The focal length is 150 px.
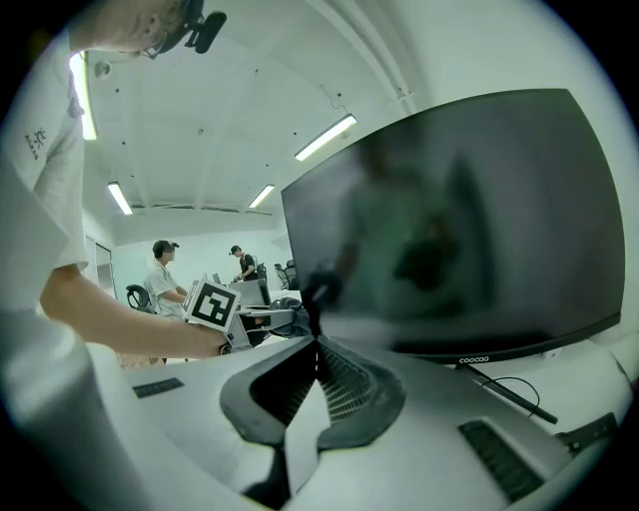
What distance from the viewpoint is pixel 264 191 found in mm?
3095

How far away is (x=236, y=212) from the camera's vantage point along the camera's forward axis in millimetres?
4442

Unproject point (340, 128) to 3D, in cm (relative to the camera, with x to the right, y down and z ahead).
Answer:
(30.6, -190.3, 172.7)

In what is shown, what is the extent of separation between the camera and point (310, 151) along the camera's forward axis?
2.131 m

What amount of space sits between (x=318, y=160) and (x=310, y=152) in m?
1.050

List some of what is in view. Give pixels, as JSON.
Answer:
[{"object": "screen", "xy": [459, 221]}]

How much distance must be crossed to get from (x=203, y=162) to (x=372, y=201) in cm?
366.9

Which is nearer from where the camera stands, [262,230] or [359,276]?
[359,276]

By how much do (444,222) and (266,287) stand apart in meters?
0.853

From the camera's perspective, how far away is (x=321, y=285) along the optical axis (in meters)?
0.279

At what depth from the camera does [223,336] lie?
0.205 meters

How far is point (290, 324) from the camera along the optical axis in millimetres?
290

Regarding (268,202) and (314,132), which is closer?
(314,132)

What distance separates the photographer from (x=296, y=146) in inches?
102.07

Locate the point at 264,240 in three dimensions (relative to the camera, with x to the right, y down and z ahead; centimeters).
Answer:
(-188.8, -73.2, 493.6)

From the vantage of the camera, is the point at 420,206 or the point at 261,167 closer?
the point at 420,206

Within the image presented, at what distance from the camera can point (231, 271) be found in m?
4.039

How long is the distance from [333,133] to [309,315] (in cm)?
251.1
